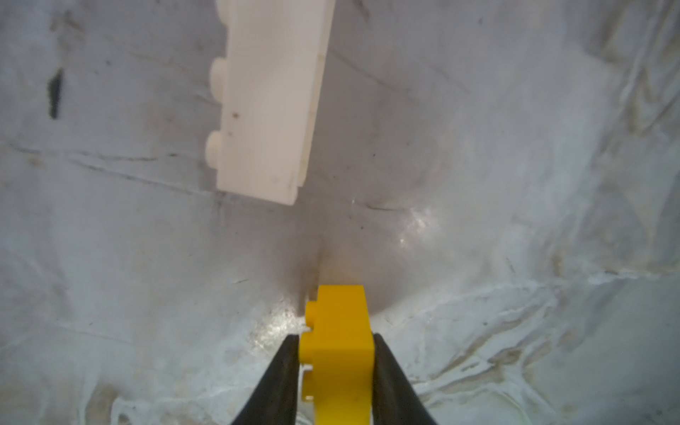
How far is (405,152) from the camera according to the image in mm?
89

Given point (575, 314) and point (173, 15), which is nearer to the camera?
point (173, 15)

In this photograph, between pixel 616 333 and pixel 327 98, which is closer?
pixel 327 98

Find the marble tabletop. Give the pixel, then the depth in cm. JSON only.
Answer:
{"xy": [497, 165], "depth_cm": 9.1}

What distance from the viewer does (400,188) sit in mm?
92

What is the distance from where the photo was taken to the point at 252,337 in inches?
4.25

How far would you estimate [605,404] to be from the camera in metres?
0.13

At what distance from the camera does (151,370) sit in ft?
0.36

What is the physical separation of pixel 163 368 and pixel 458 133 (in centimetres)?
15.9

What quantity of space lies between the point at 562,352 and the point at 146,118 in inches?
8.03

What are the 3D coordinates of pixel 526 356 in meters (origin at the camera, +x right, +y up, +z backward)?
(0.094, -0.066, -0.116)

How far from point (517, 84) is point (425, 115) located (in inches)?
1.32

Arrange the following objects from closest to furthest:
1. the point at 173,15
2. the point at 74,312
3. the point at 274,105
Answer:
the point at 274,105 < the point at 173,15 < the point at 74,312

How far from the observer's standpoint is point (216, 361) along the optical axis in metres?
0.11

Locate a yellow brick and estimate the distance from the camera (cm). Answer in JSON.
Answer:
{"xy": [336, 316], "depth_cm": 8.4}

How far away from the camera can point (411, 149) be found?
3.48 inches

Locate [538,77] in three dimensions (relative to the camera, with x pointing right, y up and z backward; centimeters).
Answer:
(7.1, 4.4, -8.3)

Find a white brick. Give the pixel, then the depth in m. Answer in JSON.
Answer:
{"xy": [268, 99], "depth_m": 0.054}

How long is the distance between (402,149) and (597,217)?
0.286 ft

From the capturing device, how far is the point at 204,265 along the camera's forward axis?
9.8 centimetres
